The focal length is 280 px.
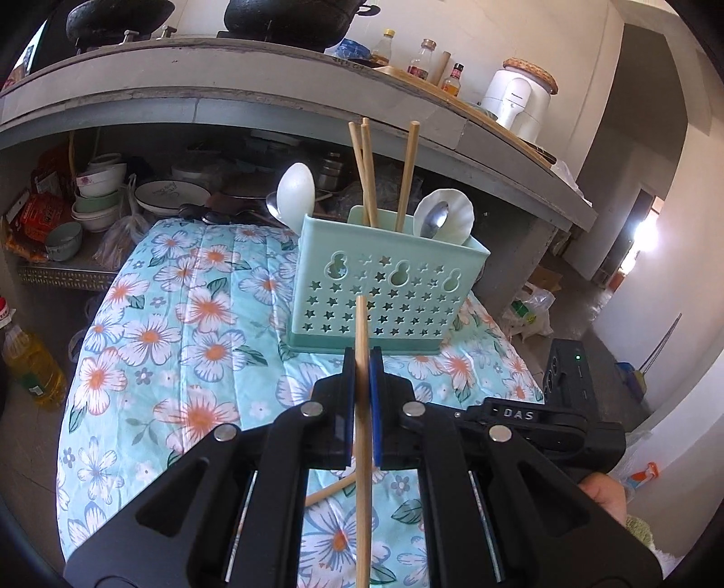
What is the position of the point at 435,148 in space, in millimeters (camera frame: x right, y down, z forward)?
(105, -207, 366)

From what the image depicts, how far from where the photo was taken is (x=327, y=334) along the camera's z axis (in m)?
0.28

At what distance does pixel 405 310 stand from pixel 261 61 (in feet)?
1.09

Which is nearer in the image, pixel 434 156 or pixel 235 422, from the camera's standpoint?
pixel 235 422

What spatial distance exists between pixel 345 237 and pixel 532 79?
0.94m

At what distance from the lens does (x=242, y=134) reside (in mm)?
624

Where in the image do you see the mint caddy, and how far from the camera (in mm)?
(385, 289), 263 mm

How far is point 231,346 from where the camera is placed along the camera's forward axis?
0.813ft

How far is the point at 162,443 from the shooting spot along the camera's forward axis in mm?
143

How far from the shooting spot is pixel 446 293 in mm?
282

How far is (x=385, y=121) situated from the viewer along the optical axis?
0.32 metres

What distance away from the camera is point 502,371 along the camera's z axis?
1.165ft

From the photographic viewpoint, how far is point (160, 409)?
164 mm

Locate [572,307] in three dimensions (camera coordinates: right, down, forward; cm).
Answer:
(218.1, 20.6, 230.4)

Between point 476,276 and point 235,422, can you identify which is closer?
point 235,422

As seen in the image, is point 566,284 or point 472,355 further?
point 566,284

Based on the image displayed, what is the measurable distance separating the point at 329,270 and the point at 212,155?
64.7 cm

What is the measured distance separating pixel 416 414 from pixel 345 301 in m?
0.19
